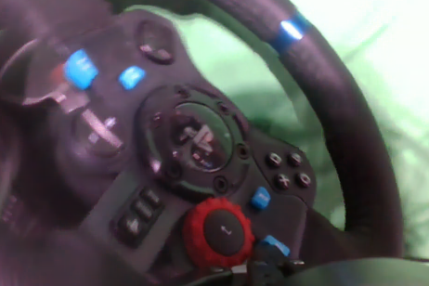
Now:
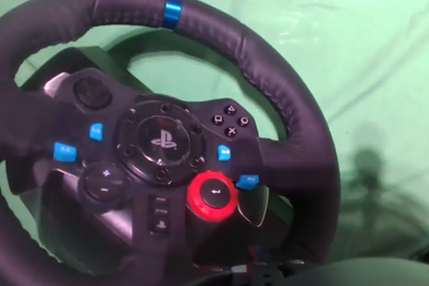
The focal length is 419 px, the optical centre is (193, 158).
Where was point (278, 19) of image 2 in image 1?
out of view
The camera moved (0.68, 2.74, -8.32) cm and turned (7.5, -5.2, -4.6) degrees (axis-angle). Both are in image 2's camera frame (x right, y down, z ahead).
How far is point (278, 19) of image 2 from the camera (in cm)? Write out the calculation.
Same point in image 1: out of view, so can't triangulate
Estimated depth ≈ 42.5 cm
